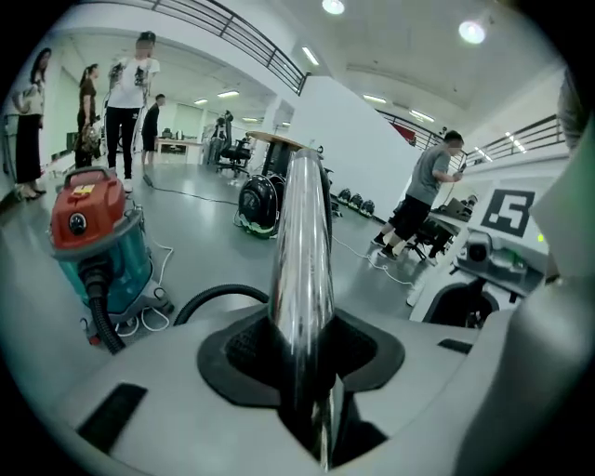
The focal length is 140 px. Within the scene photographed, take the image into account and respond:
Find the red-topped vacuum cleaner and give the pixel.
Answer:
(93, 228)

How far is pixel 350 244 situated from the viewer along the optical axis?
147.7cm

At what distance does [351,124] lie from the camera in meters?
3.107

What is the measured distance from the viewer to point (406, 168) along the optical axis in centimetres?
291.4

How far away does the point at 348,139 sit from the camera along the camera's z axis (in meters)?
3.286

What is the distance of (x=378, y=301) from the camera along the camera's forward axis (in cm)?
82.3

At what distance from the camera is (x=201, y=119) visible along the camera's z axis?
4998mm

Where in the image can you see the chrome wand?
(303, 242)

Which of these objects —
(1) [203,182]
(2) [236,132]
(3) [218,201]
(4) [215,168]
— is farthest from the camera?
(2) [236,132]

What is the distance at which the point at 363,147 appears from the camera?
3.199 m

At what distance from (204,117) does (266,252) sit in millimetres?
8639

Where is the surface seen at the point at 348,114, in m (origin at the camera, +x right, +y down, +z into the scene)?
(1.411, -3.362, 3.058)

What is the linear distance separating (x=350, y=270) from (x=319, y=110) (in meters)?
4.615

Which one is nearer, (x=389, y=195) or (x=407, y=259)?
(x=407, y=259)

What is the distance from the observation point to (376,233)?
91.90 inches

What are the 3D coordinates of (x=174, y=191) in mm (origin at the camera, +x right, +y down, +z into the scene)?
(-1297, -468, 1159)

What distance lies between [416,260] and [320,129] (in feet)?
13.352

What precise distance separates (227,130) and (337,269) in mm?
2883

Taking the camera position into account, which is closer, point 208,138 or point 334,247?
point 334,247
